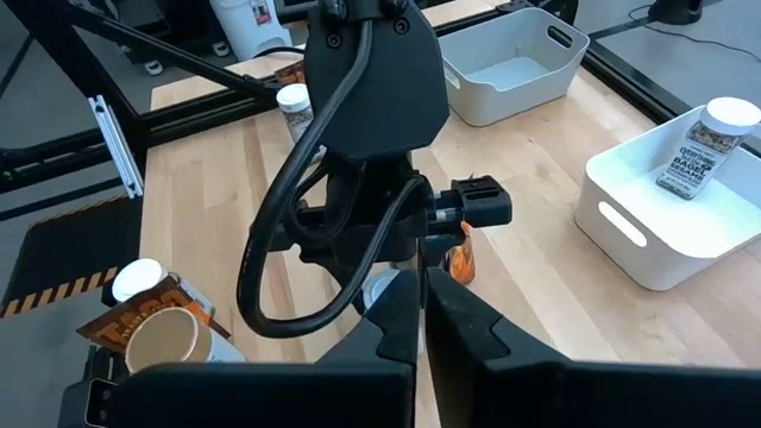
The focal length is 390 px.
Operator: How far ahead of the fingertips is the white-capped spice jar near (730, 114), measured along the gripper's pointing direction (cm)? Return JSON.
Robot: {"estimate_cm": 29.2}
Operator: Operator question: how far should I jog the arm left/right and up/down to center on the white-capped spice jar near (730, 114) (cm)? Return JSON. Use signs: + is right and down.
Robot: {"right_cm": 33.1, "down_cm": -1.8}
